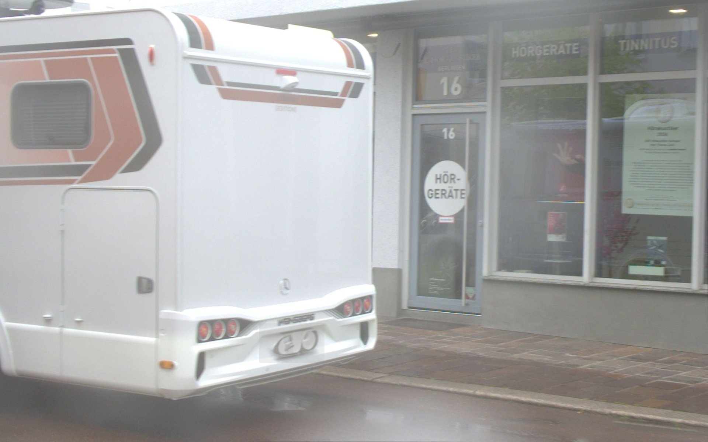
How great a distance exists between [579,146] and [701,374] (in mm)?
3139

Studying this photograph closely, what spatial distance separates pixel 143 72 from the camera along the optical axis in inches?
298

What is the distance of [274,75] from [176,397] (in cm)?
202

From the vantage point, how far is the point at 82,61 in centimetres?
784

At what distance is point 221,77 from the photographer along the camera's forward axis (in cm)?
726

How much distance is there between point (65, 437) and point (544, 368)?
466 cm

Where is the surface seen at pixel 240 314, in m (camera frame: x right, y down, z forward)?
(-0.65, 0.58, 7.46)

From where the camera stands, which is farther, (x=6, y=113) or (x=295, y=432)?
(x=6, y=113)

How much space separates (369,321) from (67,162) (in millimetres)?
2256

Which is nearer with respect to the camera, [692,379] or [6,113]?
[6,113]

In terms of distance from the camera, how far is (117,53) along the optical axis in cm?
765

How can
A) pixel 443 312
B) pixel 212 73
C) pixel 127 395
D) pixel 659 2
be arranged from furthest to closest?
pixel 443 312 → pixel 659 2 → pixel 127 395 → pixel 212 73

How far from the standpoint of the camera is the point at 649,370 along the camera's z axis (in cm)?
1095

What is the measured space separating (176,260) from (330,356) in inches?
51.0

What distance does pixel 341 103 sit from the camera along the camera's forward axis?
27.4 ft

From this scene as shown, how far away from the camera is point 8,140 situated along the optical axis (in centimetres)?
820

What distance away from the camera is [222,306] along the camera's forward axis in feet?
24.1

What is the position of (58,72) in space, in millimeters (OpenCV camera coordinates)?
(-1847, -902, 7958)

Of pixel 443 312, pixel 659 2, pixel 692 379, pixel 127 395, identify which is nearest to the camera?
pixel 127 395

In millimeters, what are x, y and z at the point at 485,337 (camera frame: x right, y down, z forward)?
(1349, 1210, 12682)

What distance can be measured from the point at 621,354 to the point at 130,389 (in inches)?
223

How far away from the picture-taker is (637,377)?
1067cm
